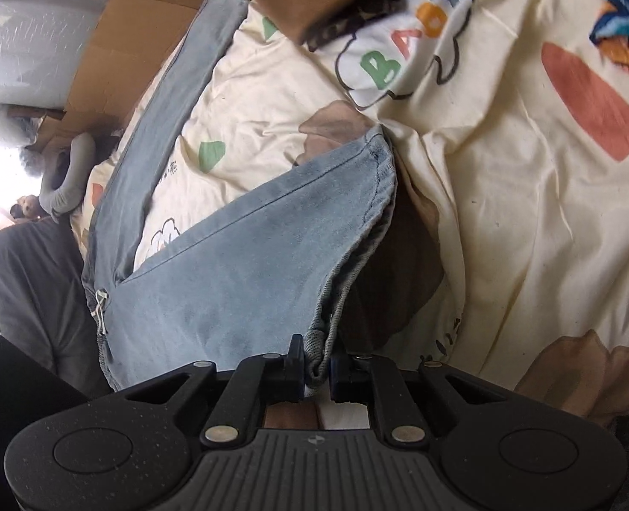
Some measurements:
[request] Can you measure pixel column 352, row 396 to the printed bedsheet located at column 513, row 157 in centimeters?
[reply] 19
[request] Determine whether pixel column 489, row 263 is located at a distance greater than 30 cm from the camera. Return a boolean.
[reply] false
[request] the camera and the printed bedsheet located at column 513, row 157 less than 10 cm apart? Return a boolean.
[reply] false
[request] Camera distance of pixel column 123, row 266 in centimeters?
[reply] 64
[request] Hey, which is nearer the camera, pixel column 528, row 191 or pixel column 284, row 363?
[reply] pixel column 284, row 363
